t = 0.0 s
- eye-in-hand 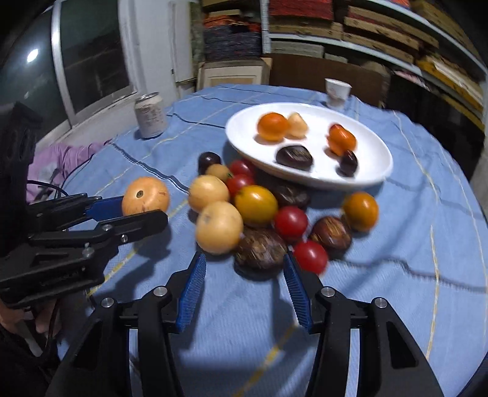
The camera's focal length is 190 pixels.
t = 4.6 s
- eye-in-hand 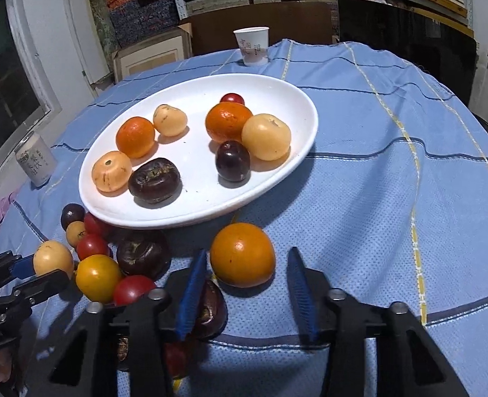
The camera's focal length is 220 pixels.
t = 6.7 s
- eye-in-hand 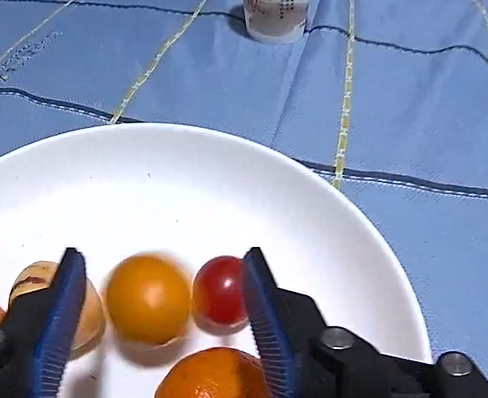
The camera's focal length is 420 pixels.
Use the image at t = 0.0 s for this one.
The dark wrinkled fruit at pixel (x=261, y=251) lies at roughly 138 millimetres from the camera.
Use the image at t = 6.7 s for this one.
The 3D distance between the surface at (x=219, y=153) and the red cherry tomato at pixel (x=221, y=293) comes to 79 millimetres.
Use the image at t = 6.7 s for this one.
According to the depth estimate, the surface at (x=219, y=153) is 217 millimetres from the camera.
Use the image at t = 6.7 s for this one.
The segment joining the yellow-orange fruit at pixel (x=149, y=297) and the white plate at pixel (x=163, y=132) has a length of 100 millimetres.
